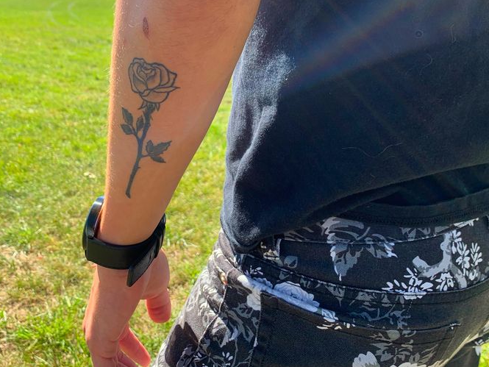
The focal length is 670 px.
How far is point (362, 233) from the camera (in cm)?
52.4
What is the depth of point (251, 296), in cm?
53.6
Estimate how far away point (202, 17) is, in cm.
47.3
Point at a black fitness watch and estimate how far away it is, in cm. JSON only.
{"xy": [120, 252], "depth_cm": 55.3}
